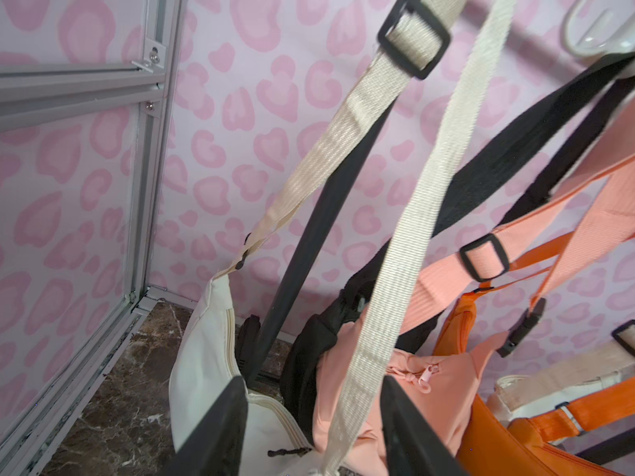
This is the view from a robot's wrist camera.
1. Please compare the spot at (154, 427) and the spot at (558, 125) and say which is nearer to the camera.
the spot at (558, 125)
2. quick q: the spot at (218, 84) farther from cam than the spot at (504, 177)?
yes
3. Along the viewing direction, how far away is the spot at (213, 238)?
524 mm
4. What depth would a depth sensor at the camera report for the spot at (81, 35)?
272 mm
